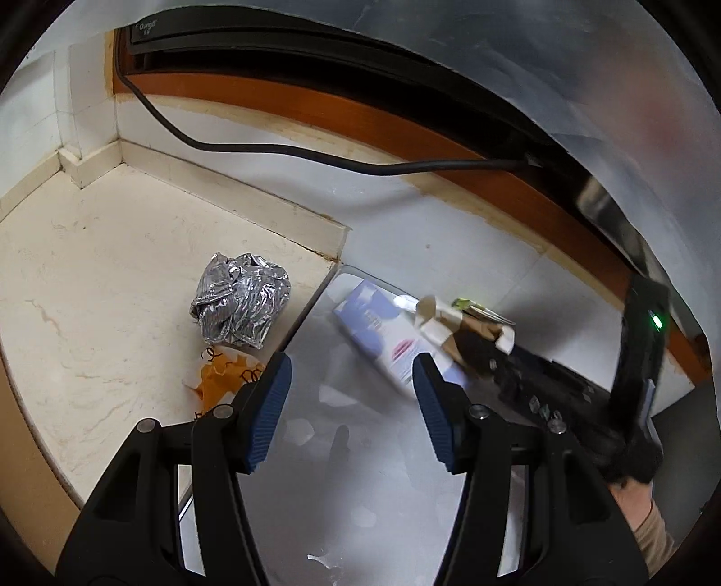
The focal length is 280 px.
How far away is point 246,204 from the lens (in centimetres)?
25.9

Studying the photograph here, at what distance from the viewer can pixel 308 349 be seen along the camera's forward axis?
0.192 metres

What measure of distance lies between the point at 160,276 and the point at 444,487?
27.2 cm

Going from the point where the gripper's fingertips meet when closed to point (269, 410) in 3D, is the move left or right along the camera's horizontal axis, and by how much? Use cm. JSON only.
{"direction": "left", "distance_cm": 3.1}

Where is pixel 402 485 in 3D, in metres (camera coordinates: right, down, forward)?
(0.030, 0.131, 0.143)

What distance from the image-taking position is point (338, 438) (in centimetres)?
15.6

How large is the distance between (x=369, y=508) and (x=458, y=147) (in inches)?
9.26

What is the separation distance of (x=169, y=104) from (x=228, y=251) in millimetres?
189

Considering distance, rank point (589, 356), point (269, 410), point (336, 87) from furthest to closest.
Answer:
point (589, 356), point (336, 87), point (269, 410)

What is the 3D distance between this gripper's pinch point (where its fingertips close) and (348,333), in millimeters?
76

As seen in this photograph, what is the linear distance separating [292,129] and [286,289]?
12.6 centimetres

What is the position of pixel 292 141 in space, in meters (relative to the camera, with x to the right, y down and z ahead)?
(-0.051, -0.114, 0.200)

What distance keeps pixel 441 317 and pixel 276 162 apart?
19.0cm

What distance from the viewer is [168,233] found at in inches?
8.68

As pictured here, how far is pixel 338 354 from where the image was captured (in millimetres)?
195

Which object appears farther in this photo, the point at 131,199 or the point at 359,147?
the point at 131,199

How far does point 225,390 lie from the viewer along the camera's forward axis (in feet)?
0.436

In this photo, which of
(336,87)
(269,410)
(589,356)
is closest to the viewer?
(269,410)

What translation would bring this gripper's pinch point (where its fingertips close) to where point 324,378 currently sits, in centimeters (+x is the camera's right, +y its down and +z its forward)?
(-2.1, 3.0, 5.0)

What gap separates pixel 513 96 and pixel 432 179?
0.092m

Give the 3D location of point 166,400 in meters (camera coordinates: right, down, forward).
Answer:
(-0.123, 0.076, 0.139)

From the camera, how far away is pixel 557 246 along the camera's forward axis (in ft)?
0.563

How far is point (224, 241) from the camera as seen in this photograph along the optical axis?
0.230 metres

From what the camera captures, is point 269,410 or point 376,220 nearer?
point 269,410

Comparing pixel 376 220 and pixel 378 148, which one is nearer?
pixel 378 148

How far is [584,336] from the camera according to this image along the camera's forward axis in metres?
0.208

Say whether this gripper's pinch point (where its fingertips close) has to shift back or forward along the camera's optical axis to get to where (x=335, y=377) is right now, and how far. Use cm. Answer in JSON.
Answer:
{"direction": "forward", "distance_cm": 5.3}
